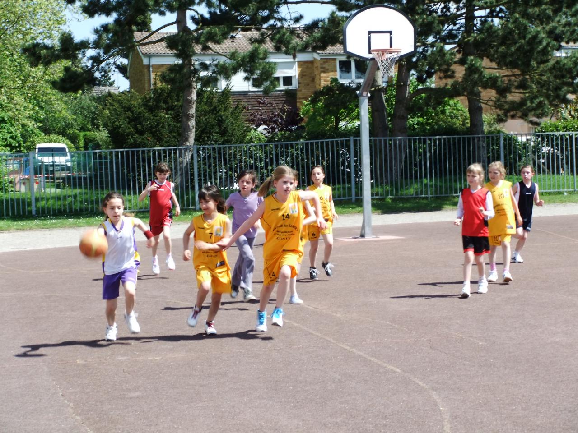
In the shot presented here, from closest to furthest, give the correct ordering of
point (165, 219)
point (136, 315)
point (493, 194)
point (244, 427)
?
point (244, 427) < point (136, 315) < point (493, 194) < point (165, 219)

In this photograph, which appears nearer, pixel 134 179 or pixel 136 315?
pixel 136 315

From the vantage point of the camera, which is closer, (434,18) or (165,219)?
(165,219)

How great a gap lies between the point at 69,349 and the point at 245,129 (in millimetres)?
24366

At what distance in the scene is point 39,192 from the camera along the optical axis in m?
22.2

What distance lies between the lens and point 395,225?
63.1 feet

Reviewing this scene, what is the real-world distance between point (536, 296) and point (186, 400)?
5.23m

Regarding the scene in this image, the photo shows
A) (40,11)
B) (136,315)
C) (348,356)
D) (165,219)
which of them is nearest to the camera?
(348,356)

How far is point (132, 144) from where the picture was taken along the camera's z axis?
3017cm

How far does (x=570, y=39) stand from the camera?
982 inches

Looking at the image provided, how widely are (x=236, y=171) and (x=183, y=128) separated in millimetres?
3188

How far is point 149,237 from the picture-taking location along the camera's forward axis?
26.1ft

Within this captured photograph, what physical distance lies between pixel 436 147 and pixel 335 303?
52.2ft

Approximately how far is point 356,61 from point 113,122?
1048 centimetres

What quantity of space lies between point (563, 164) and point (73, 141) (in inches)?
2243

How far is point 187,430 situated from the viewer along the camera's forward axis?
16.4 feet

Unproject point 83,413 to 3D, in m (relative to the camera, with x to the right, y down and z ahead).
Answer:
(-1.38, 1.33, 5.43)

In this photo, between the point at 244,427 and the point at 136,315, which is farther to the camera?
the point at 136,315

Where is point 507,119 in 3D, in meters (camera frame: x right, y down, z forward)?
(7.06, -3.14, 25.97)

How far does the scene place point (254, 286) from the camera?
432 inches

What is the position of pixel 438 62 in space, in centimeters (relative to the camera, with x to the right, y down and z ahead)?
(421, -435, 2264)

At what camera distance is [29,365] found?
681cm

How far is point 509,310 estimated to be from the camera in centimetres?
862
